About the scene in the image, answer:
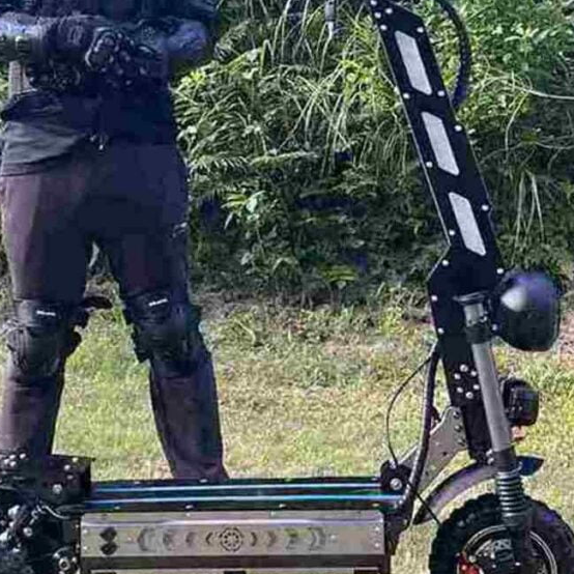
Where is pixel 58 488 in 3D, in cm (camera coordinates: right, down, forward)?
(-55, 48, 332)

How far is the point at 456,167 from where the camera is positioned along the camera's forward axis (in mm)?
3219

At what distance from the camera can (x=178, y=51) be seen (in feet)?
11.1

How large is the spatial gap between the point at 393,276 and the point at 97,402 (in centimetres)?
173

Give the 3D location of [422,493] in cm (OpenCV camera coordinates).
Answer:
(33, 50, 340)

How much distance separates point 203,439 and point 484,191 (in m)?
0.98

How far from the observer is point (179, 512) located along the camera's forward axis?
10.7 ft

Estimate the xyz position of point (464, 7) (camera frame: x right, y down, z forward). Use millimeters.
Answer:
(832, -1308, 6483)

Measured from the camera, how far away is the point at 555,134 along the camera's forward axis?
21.9ft

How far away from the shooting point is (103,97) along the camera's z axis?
3.38 meters

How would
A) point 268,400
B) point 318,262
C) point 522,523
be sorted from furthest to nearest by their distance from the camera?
1. point 318,262
2. point 268,400
3. point 522,523

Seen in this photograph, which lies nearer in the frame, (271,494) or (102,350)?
(271,494)

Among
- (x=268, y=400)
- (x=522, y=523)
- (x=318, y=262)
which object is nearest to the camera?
(x=522, y=523)

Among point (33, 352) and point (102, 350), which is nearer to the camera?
point (33, 352)

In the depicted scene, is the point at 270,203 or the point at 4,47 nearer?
the point at 4,47

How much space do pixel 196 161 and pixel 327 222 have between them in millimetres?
701

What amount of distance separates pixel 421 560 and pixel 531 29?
10.7ft

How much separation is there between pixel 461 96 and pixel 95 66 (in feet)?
2.80

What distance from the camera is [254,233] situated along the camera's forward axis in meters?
6.67

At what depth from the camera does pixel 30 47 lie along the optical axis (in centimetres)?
322

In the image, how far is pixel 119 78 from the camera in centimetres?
328

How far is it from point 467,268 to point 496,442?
0.41 meters

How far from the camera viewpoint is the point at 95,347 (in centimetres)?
618
